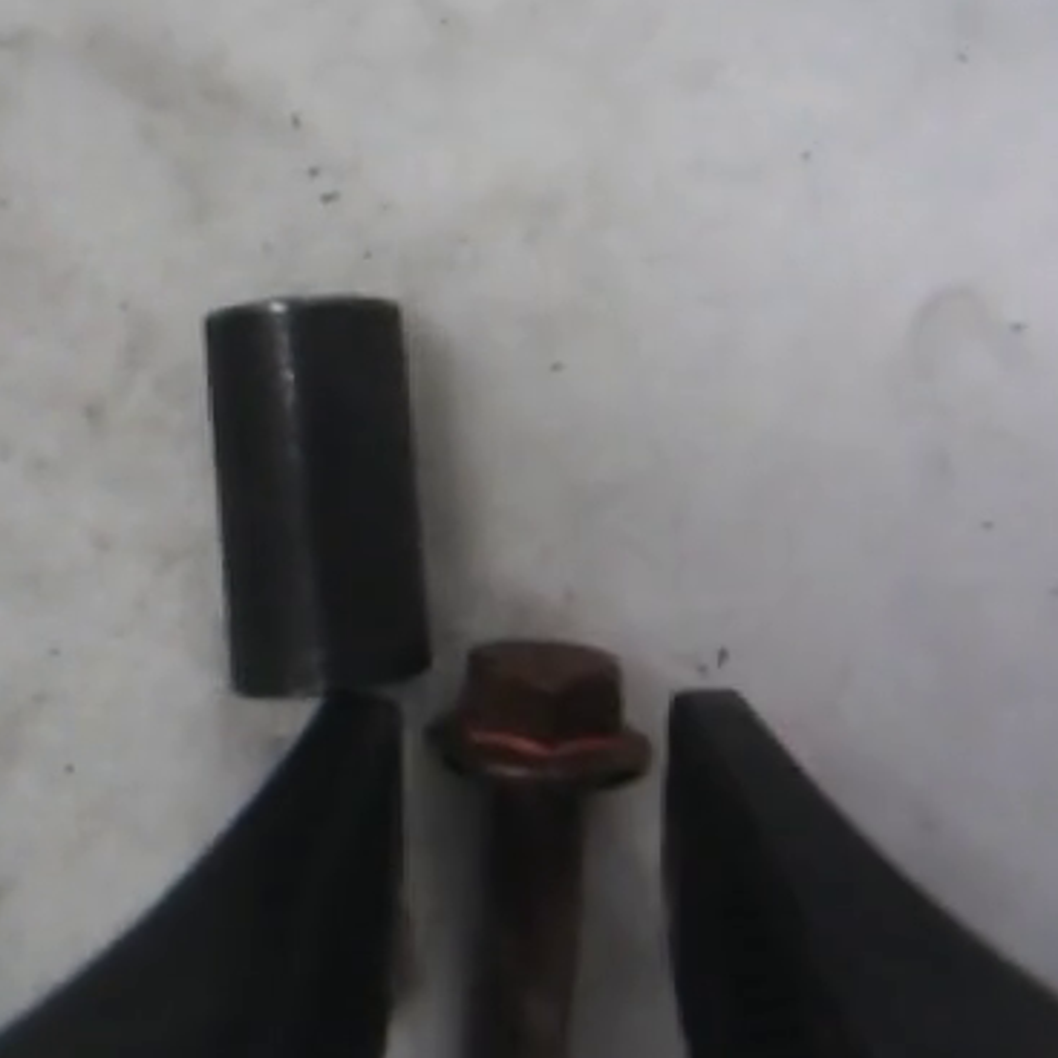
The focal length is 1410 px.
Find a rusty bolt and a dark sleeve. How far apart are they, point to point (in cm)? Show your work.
Rusty bolt: pixel (529, 958), depth ≈ 12.9 cm
Dark sleeve: pixel (312, 500), depth ≈ 12.0 cm
Offset in the image plane ≈ 4.6 cm
Depth offset = 12.9 − 12.0 = 0.9 cm
Distance = √(offset in the image plane² + depth offset²) = √(4.6² + 0.9²) = 4.7 cm
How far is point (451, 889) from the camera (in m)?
0.14
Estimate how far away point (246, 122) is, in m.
0.14
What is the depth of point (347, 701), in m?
0.11
